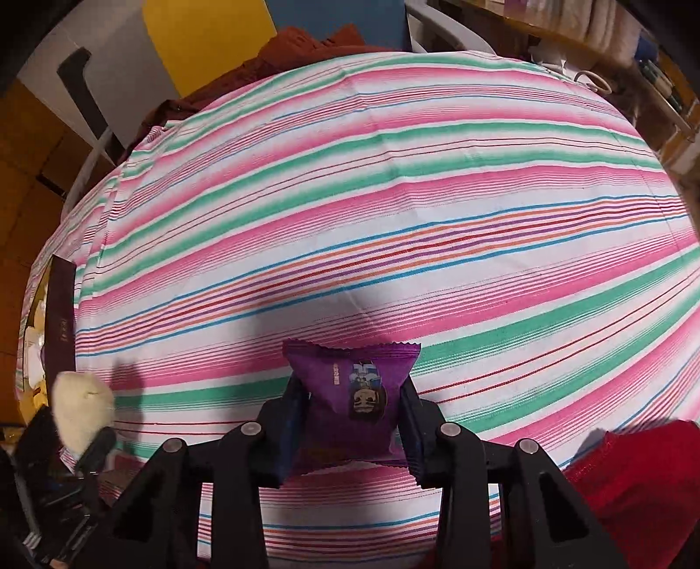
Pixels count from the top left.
Input: quick q: pixel x=267, y=443 under 12cm from the cam? (Y/N)
Output: Y
Input: How far does pixel x=267, y=443 sit from pixel x=239, y=314?
Output: around 12.2cm
Input: Give the depth of pixel x=172, y=275 relative to the camera.
Output: around 20.1cm
Input: How far apart are pixel x=537, y=271 and pixel x=250, y=327 in real space, point to point?
Output: around 19.8cm
Input: What is the depth value of pixel x=239, y=314?
Output: around 17.8cm
